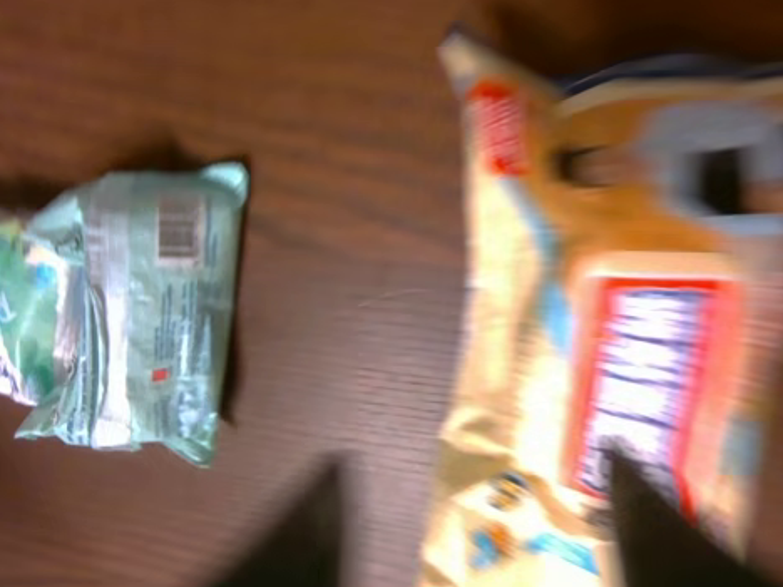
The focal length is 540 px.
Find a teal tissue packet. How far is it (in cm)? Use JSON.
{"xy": [143, 228], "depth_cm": 19.1}
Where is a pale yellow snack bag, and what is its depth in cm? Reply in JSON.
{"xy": [656, 171], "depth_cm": 15.1}
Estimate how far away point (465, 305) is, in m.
0.215
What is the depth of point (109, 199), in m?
0.189
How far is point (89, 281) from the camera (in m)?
0.185
